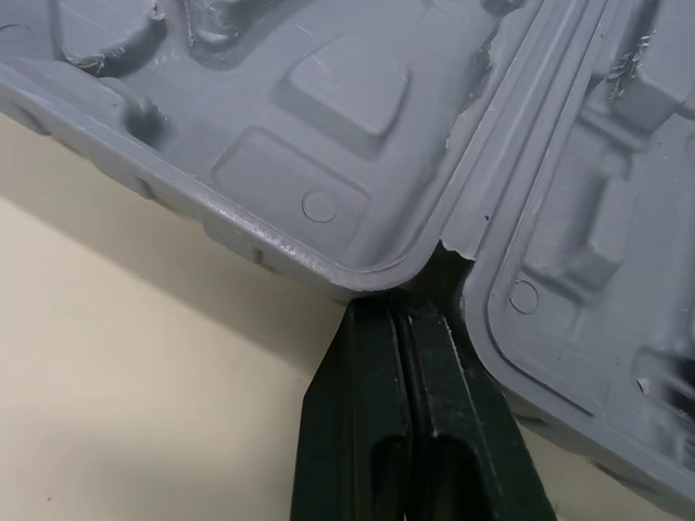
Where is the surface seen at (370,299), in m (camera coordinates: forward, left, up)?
(0.087, -0.004, -0.007)

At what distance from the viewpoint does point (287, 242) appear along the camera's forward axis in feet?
0.241

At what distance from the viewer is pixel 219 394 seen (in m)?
0.086

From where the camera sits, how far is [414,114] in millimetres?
109

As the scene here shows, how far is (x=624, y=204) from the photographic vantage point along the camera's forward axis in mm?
105

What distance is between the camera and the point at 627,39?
12.2 centimetres

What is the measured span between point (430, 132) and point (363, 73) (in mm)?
23

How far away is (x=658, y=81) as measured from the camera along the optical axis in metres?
0.113

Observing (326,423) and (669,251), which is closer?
(326,423)

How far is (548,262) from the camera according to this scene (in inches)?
4.00

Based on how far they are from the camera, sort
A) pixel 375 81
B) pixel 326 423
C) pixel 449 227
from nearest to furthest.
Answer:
pixel 326 423
pixel 449 227
pixel 375 81

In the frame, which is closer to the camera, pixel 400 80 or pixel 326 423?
pixel 326 423

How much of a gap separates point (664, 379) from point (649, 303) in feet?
0.060

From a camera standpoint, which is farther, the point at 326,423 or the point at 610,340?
the point at 610,340

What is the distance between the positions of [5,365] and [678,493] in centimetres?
12.4

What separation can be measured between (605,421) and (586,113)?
3.41 inches

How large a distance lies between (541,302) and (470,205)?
0.107ft

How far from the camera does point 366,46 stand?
111 millimetres

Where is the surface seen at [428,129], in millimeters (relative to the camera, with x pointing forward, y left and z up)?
(109, -20, 34)

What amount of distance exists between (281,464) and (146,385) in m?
0.031

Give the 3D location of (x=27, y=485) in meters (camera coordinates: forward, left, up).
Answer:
(0.075, 0.057, -0.039)

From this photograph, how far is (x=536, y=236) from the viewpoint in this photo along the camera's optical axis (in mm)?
103

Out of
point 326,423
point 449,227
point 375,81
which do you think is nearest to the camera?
point 326,423
